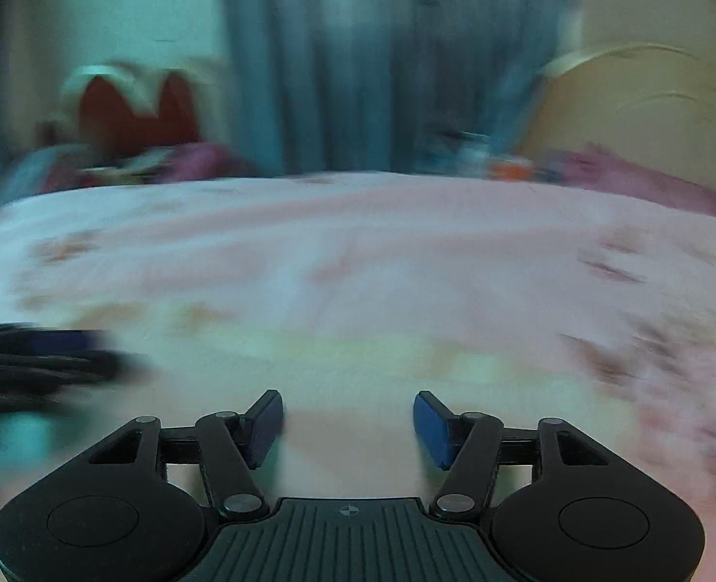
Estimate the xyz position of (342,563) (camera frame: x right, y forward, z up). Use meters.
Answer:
(-0.002, 0.042, -0.039)

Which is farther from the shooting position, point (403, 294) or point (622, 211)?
point (622, 211)

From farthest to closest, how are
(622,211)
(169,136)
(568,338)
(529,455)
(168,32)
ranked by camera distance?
(169,136), (168,32), (622,211), (568,338), (529,455)

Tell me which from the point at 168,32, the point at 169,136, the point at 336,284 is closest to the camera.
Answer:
the point at 336,284

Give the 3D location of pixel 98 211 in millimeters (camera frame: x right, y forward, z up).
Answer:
(-353, 394, 115)

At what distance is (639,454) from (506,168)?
128.1 centimetres

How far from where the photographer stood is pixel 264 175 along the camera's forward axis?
1.520m

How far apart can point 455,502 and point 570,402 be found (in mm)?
150

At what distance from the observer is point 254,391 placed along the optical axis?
0.185 m

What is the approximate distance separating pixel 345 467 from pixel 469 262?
0.590ft

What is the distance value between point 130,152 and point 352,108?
1.214 meters

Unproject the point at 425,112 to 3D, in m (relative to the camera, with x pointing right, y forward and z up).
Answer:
(0.257, 1.238, 0.678)

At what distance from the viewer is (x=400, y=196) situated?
33.9 centimetres

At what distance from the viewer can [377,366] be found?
19.3 cm

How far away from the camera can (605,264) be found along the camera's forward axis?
26.0 centimetres

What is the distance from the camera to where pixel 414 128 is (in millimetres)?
1280

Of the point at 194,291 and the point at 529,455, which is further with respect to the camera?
the point at 194,291

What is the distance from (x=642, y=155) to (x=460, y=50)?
881 millimetres

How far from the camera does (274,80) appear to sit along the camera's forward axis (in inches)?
48.86

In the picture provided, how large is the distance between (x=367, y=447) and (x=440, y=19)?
139.3 cm

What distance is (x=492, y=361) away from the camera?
191mm

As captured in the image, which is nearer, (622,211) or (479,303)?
(479,303)

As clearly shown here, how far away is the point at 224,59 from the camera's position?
3.986ft
